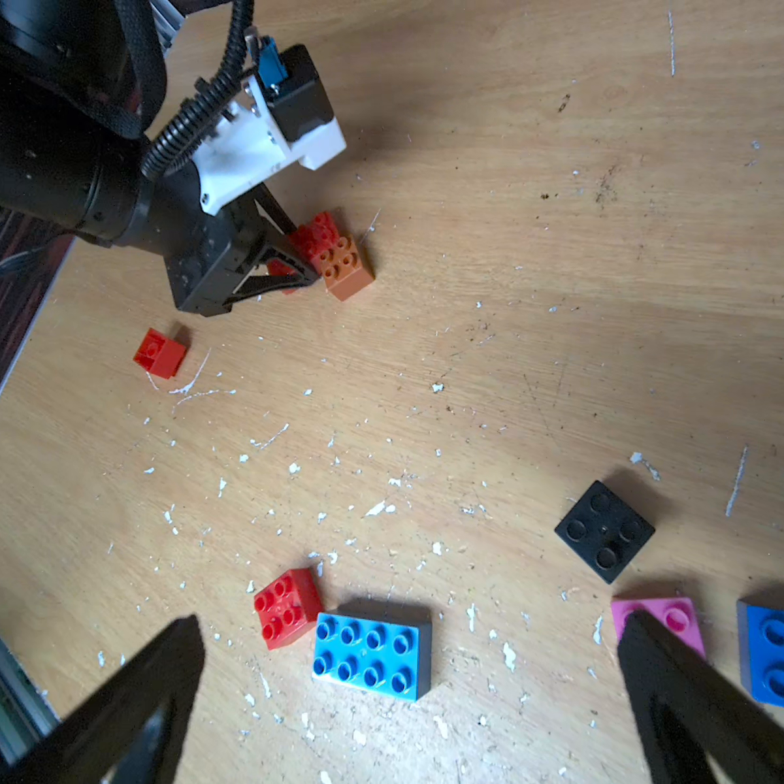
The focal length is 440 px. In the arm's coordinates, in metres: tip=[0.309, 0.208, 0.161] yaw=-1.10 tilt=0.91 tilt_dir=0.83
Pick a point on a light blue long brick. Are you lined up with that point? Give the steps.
Light blue long brick: pixel (373, 655)
Where the gripper would land if it went straight down: (526, 601)
Offset right in the image ≈ -0.078 m
Offset up in the image ≈ -0.026 m
Image right, in the arm's axes = (cos(yaw), sin(yaw)) = (cos(-1.10), sin(-1.10)) = (0.454, -0.891)
Image up, in the arm's axes = (-sin(yaw), cos(yaw)) = (0.891, 0.454)
Move = offset right * image right + offset up * image up = -0.078 * (0.454, -0.891) + (-0.026) * (0.891, 0.454) = (-0.059, 0.058) m
Goal = tip + move = (0.309, 0.208) + (-0.059, 0.058) = (0.250, 0.266) m
Distance to move = sqrt((-0.059)^2 + 0.058^2) = 0.083 m
Lined up (within 0.02 m)? 0.083 >= 0.02, so no
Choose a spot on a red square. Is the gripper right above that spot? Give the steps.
Red square: pixel (287, 606)
Where the gripper would land if it went straight down: (526, 601)
Offset right in the image ≈ -0.138 m
Offset up in the image ≈ -0.006 m
Image right, in the arm's axes = (cos(yaw), sin(yaw)) = (cos(-1.10), sin(-1.10)) = (0.454, -0.891)
Image up, in the arm's axes = (-sin(yaw), cos(yaw)) = (0.891, 0.454)
Move = offset right * image right + offset up * image up = -0.138 * (0.454, -0.891) + (-0.006) * (0.891, 0.454) = (-0.068, 0.120) m
Goal = tip + move = (0.309, 0.208) + (-0.068, 0.120) = (0.241, 0.328) m
Distance to move = sqrt((-0.068)^2 + 0.120^2) = 0.138 m
Lined up (within 0.02 m)? 0.138 >= 0.02, so no
